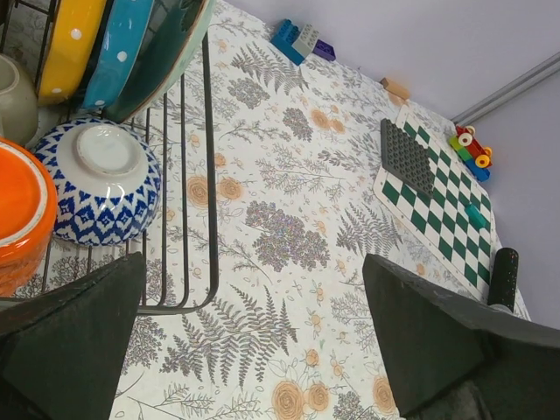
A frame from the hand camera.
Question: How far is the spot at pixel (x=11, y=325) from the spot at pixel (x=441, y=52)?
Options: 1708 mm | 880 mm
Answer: 880 mm

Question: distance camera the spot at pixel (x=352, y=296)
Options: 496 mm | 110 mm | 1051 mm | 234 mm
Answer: 496 mm

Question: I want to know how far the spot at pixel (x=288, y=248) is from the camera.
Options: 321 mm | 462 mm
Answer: 462 mm

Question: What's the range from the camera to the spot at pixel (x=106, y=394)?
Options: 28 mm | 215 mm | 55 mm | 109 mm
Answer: 109 mm

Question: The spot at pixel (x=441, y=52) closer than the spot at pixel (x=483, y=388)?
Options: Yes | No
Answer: No

